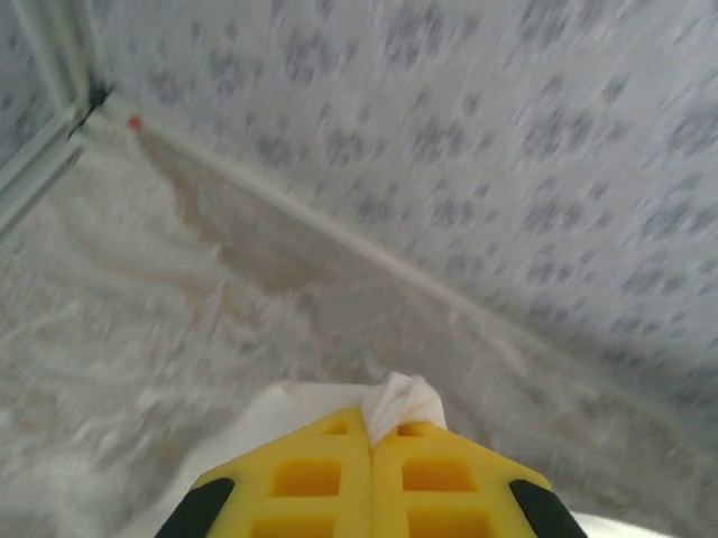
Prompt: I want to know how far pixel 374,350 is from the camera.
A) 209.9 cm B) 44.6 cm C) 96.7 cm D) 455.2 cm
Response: B)

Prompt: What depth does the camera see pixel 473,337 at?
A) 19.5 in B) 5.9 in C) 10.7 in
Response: A)

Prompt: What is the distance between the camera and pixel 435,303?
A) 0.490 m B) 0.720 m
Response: A)

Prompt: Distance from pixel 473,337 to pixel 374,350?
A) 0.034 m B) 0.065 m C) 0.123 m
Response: C)

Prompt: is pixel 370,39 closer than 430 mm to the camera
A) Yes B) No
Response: A)

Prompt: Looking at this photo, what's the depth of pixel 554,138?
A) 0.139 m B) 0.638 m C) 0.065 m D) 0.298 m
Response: D)

